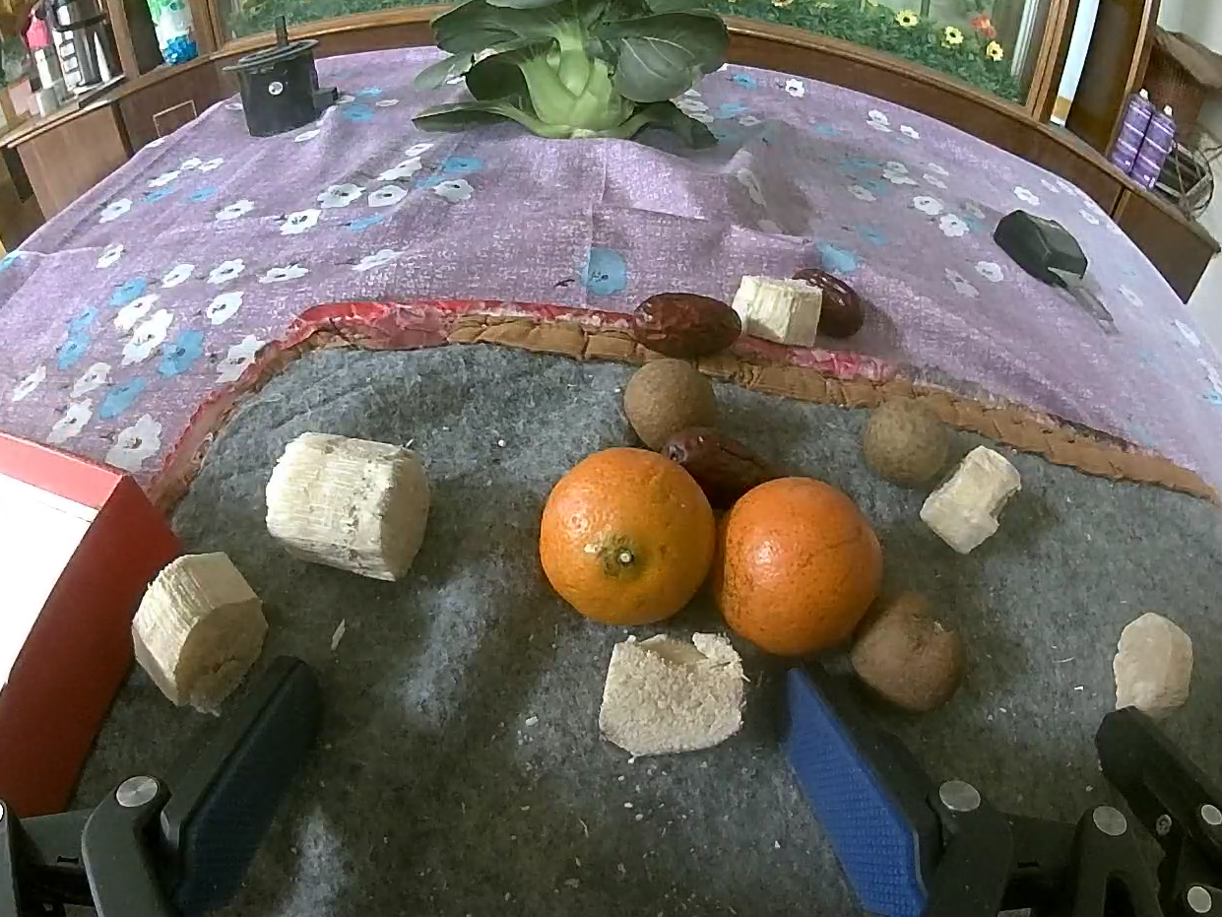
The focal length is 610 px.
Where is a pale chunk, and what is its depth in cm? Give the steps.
Position in the image: (345, 502)
Endpoints: (331, 565), (363, 439)
Size in the image = √((363 - 331)² + (565 - 439)²) = 130 px
True size ≈ 2.6 cm
Depth = focal length × true size / size in the image = 610 × 2.6 / 130 = 12.2 cm
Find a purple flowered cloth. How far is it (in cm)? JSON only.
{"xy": [148, 294], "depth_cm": 21.4}
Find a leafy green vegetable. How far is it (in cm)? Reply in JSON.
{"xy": [585, 44], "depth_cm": 23.6}
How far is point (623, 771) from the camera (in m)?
0.104
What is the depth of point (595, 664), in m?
0.117
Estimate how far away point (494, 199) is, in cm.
24.2
